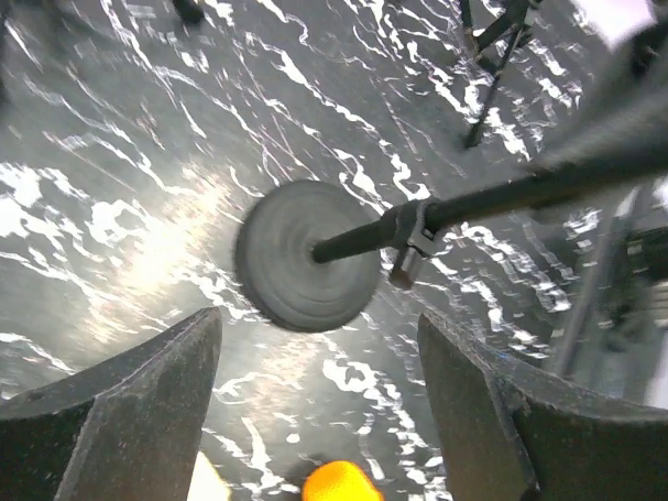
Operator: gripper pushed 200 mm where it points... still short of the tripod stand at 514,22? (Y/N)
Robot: Y
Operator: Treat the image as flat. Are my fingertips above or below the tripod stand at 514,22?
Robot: below
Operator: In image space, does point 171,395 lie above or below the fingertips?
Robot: below
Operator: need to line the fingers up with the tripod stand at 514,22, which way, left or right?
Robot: right
